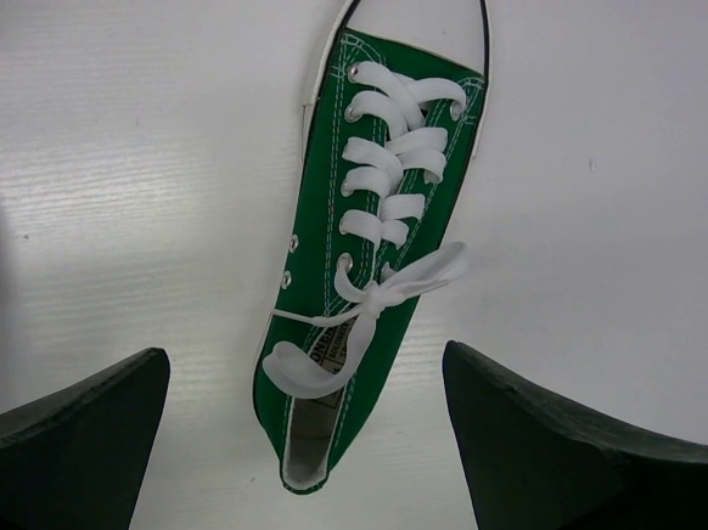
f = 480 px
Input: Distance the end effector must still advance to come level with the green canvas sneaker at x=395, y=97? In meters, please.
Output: ~0.116 meters
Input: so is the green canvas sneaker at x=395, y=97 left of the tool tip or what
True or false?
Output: False
